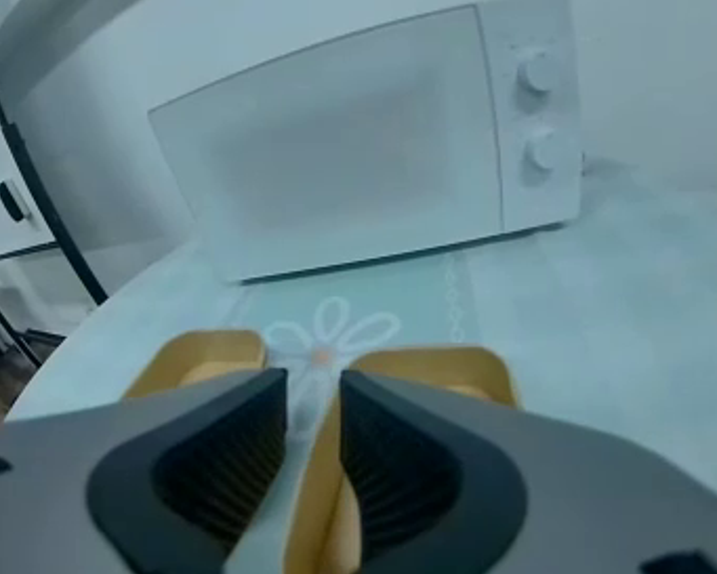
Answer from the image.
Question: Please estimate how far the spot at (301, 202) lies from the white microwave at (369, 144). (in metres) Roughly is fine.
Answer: 0.10 metres

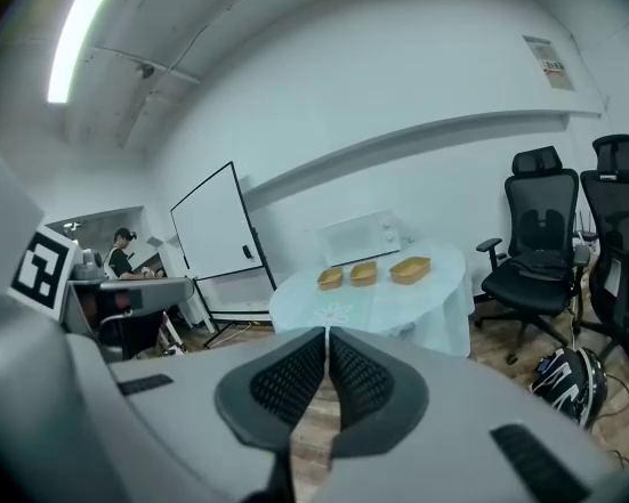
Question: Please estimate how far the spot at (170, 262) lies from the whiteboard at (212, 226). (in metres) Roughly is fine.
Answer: 1.79 metres

